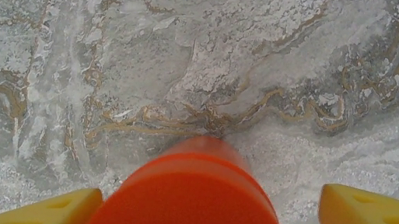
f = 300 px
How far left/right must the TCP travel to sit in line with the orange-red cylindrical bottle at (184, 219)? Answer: left: 0.7 cm
